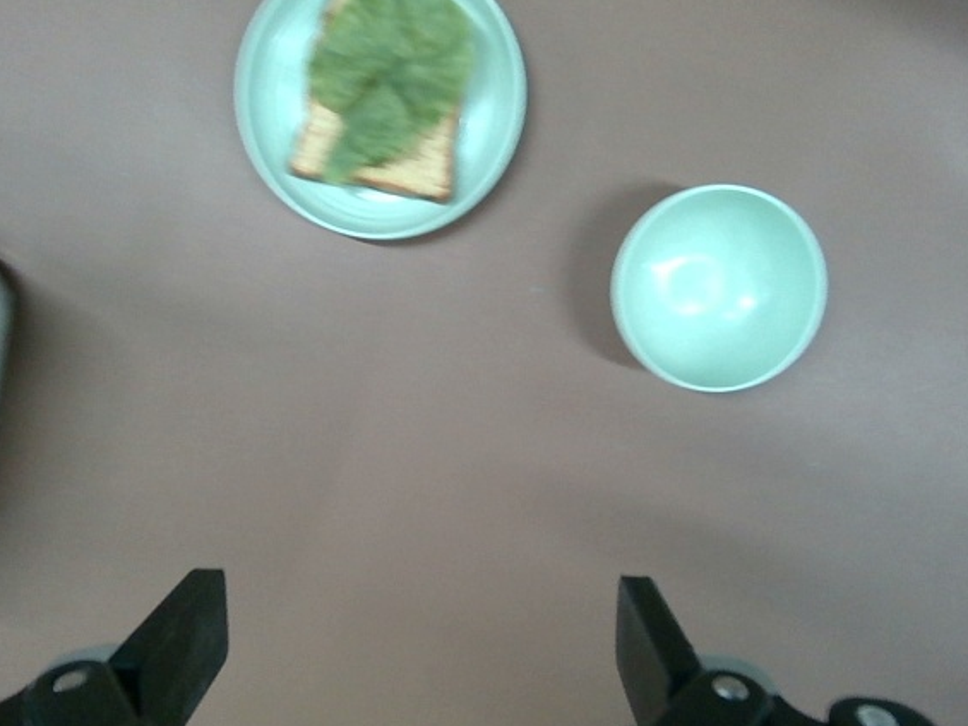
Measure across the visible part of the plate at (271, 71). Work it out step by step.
True size ≈ 20.2 cm
Edge pixels: (235, 91), (526, 91)
Size in the image = 526 - 235 = 291 px
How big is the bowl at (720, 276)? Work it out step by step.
True size ≈ 13.8 cm
Edge pixels: (612, 288), (826, 288)
Size in the image = 826 - 612 = 214 px
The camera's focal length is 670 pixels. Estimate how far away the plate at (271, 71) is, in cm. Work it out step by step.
Distance = focal length * true size / size in the image = 670 * 20.2 / 291 = 46.5 cm
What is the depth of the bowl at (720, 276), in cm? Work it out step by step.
Distance = focal length * true size / size in the image = 670 * 13.8 / 214 = 43.2 cm
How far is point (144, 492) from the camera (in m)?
0.52
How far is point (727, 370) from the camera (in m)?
0.45
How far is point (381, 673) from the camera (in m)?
0.53
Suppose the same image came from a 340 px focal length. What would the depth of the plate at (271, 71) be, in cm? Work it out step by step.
Distance = focal length * true size / size in the image = 340 * 20.2 / 291 = 23.6 cm
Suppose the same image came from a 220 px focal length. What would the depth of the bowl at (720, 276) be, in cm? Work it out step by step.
Distance = focal length * true size / size in the image = 220 * 13.8 / 214 = 14.2 cm
